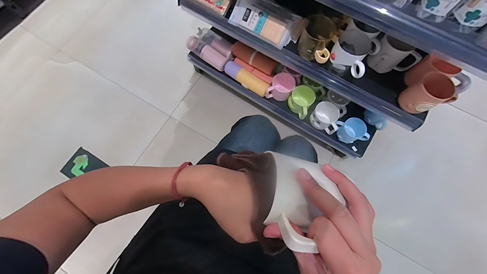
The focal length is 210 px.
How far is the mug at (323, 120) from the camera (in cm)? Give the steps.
Opposite edges: (328, 101), (328, 134)
True size ≈ 13.2 cm
Size in the image = 134 − 101 = 33 px
Distance from the camera = focal length × true size ÷ size in the image = 210 × 13.2 ÷ 33 = 84.0 cm
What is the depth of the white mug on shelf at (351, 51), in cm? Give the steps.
Opposite edges: (362, 32), (340, 74)
True size ≈ 13.2 cm
Size in the image = √((362 − 340)² + (74 − 32)²) = 47 px
Distance from the camera = focal length × true size ÷ size in the image = 210 × 13.2 ÷ 47 = 59.0 cm
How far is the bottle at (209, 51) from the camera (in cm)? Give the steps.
Opposite edges: (187, 39), (224, 66)
True size ≈ 20.7 cm
Size in the image = √((224 − 187)² + (66 − 39)²) = 46 px
Distance from the camera = focal length × true size ÷ size in the image = 210 × 20.7 ÷ 46 = 94.5 cm
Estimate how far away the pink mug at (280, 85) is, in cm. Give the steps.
Opposite edges: (289, 73), (275, 99)
True size ≈ 12.6 cm
Size in the image = √((289 − 275)² + (99 − 73)²) = 30 px
Distance from the camera = focal length × true size ÷ size in the image = 210 × 12.6 ÷ 30 = 88.2 cm
